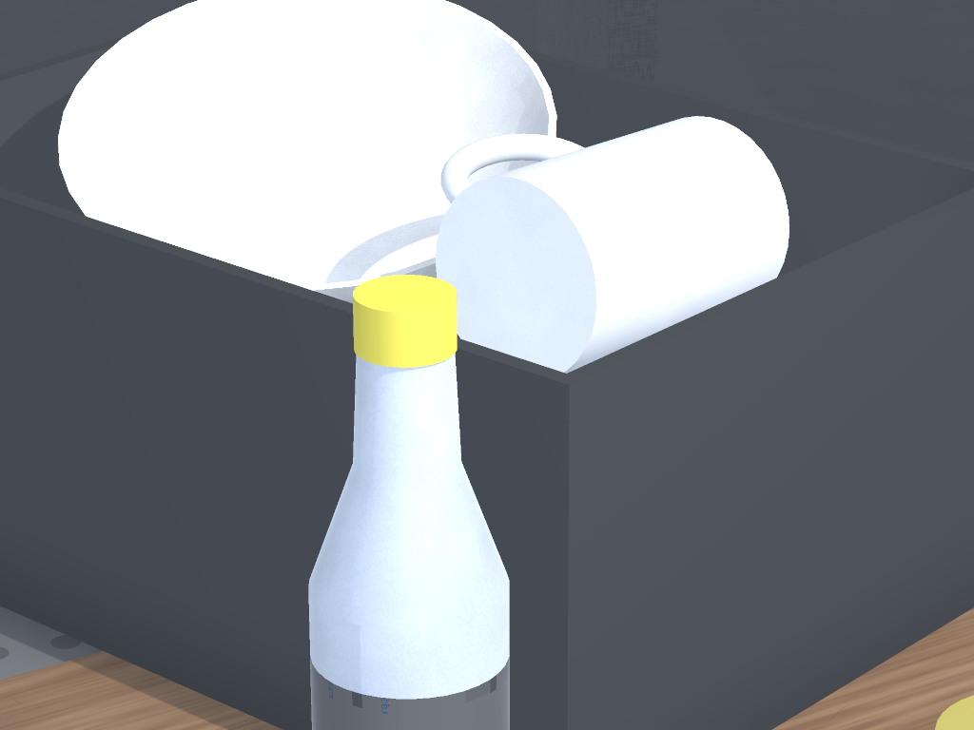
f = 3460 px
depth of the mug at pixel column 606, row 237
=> 1.181 metres
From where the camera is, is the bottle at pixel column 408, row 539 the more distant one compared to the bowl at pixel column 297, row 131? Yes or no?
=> no
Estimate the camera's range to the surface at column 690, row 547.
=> 1.165 metres
